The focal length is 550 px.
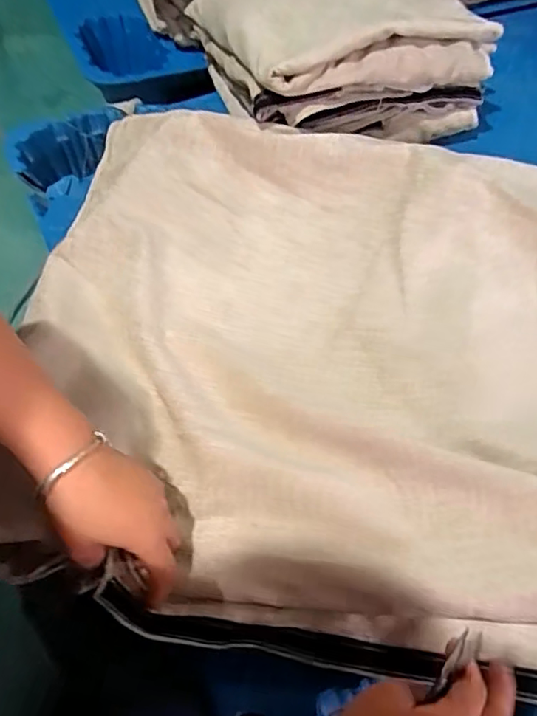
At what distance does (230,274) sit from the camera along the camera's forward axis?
2.104 ft

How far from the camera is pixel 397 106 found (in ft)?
2.476

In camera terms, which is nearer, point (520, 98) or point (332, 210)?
point (332, 210)

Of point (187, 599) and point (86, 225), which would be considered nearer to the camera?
point (187, 599)

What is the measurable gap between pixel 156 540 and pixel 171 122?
566 millimetres

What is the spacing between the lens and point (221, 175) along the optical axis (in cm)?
71.6

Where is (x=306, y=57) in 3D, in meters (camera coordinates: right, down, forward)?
(0.047, -0.352, 0.667)

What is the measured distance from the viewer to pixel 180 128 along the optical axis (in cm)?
72.5

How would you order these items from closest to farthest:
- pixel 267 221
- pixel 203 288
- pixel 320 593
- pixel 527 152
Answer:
1. pixel 320 593
2. pixel 203 288
3. pixel 267 221
4. pixel 527 152

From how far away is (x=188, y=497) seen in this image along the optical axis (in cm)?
46.7

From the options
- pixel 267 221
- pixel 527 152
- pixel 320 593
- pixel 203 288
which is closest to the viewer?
pixel 320 593

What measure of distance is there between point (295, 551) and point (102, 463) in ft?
0.553

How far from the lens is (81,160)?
2.918 ft

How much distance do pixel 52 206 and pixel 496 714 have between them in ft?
2.471

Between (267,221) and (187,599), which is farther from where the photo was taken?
(267,221)

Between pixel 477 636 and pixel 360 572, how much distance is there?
0.099 m

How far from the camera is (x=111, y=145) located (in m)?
0.762

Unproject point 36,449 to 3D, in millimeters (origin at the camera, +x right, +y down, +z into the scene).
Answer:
(-153, 62, 365)

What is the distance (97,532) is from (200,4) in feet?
2.566

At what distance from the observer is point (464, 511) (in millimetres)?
430

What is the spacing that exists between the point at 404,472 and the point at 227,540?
0.159m

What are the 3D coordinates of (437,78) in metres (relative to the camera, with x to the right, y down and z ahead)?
(0.221, -0.359, 0.722)

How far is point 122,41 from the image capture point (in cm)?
106.0
